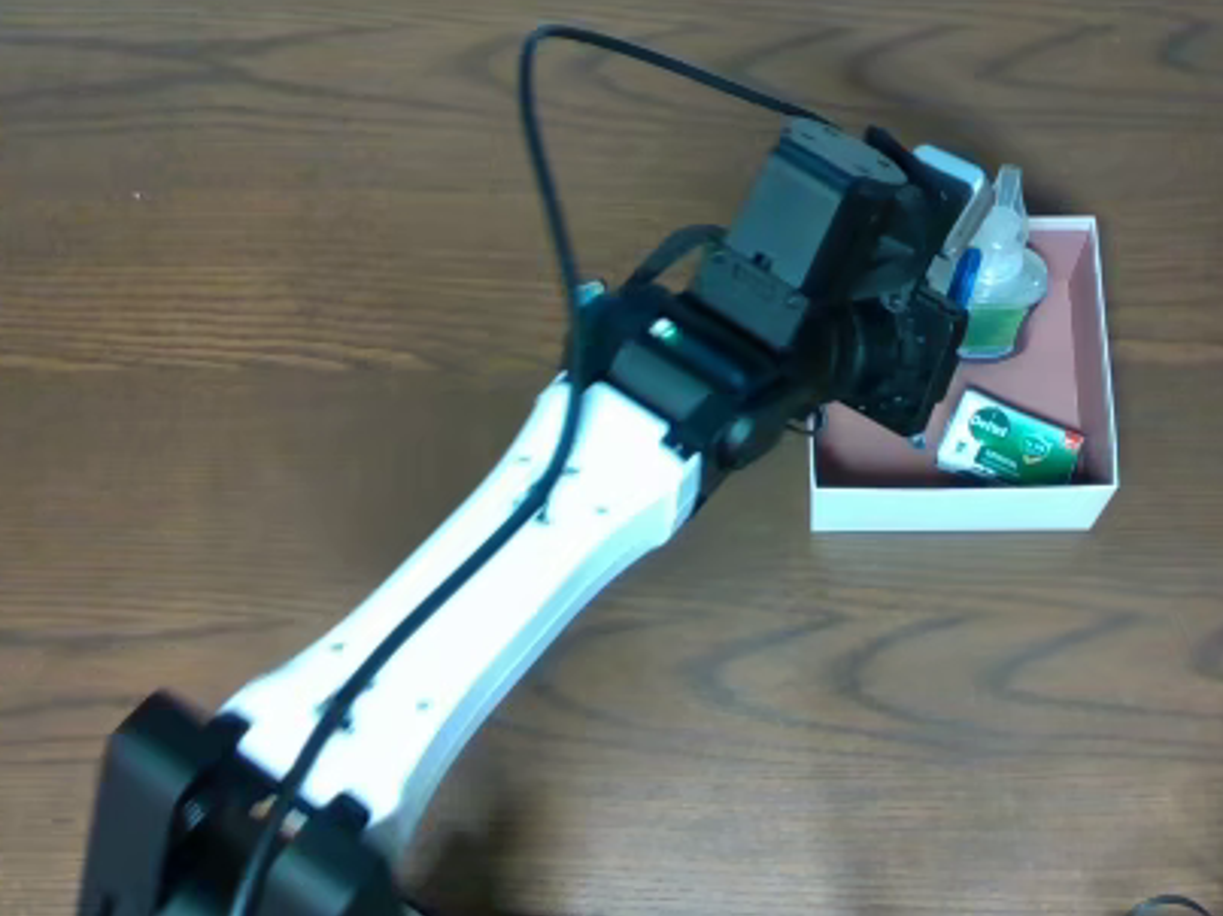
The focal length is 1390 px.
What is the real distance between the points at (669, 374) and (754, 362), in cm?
3.5
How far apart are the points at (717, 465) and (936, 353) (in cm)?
15.9
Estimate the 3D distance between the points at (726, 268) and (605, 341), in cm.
6.7
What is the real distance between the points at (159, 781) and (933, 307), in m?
0.391
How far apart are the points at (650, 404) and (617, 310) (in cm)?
4.6
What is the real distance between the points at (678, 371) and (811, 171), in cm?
9.5
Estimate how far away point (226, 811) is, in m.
0.478
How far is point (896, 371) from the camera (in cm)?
67.0
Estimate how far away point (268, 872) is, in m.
0.402
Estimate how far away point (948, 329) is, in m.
0.650
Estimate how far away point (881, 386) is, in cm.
67.5
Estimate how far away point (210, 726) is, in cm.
42.2
